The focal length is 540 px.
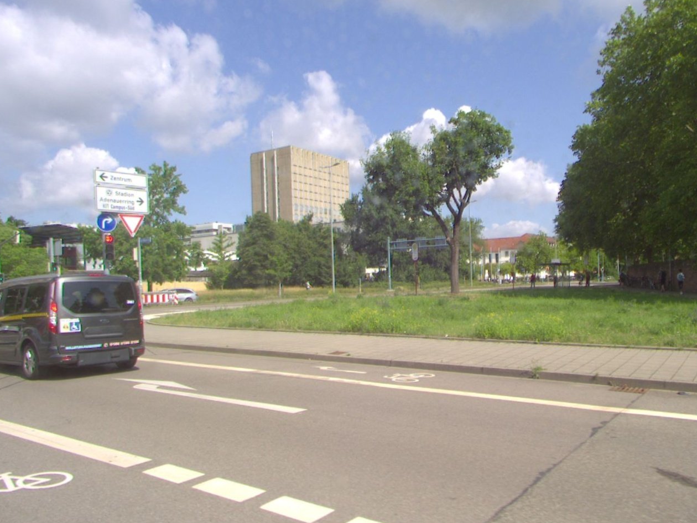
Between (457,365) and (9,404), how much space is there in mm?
6716

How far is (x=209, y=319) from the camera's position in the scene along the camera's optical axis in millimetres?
20729

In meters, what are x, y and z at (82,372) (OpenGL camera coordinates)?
(-4.90, -2.01, -10.81)

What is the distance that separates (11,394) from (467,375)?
7.04 m

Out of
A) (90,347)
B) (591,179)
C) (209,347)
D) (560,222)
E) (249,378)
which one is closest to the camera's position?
(249,378)

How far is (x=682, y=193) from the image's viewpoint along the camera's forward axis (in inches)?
957

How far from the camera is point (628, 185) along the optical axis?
33.4 meters

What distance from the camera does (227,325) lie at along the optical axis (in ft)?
61.4

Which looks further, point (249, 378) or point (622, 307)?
point (622, 307)

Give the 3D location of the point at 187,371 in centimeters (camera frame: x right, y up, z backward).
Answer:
(-301, -201, -1072)

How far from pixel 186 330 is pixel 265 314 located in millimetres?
3100

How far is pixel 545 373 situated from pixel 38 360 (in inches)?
343

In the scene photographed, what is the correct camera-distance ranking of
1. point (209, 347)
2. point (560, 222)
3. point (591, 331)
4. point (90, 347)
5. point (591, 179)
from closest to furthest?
1. point (90, 347)
2. point (591, 331)
3. point (209, 347)
4. point (591, 179)
5. point (560, 222)

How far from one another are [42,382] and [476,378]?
7.26 meters

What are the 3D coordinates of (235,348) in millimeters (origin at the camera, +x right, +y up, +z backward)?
(-2696, -2043, -13669)

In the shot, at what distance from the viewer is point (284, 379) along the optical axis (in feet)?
30.4

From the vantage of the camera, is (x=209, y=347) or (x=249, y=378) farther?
(x=209, y=347)

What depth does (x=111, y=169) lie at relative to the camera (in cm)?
1939

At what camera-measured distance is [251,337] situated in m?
15.4

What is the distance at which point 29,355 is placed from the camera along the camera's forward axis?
10.4 metres

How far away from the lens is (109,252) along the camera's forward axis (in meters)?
63.0

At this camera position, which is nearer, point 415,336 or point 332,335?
point 415,336

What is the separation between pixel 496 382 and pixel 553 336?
150 inches
